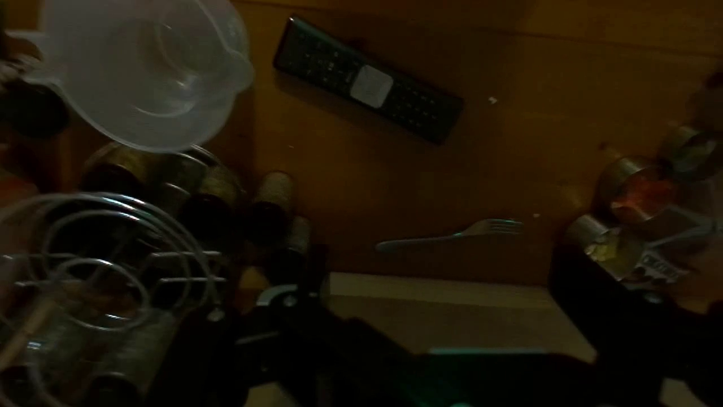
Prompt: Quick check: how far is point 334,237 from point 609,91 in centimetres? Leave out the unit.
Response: 34.3

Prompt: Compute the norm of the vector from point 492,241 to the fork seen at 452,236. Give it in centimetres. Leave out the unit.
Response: 5.4

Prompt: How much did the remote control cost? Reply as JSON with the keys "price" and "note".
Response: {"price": null, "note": "The photo can't show what the remote control cost."}

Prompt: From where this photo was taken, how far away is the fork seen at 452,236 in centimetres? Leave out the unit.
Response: 51.5

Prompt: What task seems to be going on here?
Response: Possibly picking up or tidying tabletop items.

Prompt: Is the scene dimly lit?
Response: Yes, it's quite dark.

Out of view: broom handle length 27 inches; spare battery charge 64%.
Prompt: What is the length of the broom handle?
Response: 27 inches

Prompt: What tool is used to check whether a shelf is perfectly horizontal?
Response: A spirit level.

